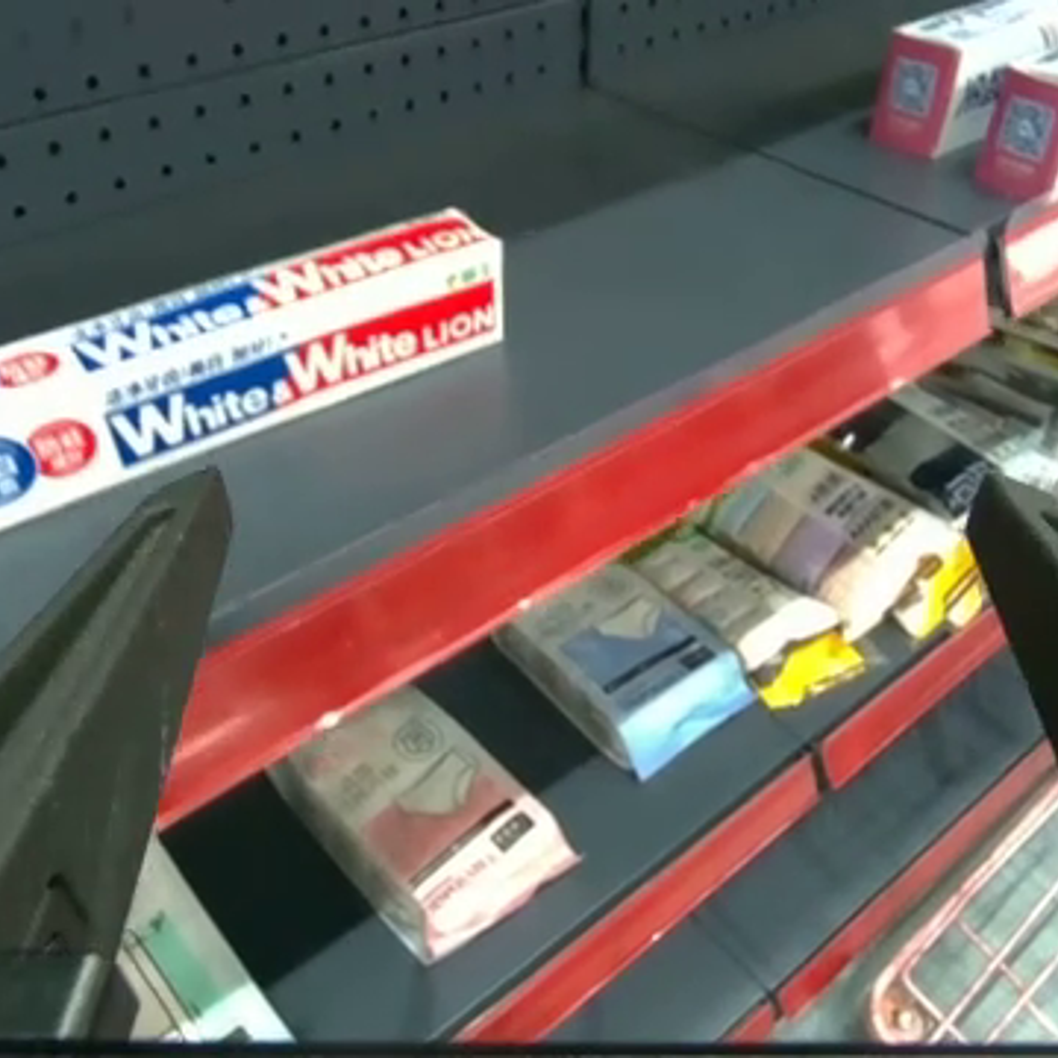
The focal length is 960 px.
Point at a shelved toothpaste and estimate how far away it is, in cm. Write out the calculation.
Pixel: (198, 371)
Endpoints: (174, 291), (221, 445)
Span in pixels = √((221 − 174)² + (445 − 291)²) = 161 px
Real span ≈ 5.1 cm
Depth = focal length × real span ÷ span in pixels = 960 × 5.1 ÷ 161 = 30.4 cm
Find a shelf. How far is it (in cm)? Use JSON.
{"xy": [712, 265], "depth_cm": 40.5}
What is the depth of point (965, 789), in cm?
109.7
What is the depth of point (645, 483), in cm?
33.0
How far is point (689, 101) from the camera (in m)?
0.567
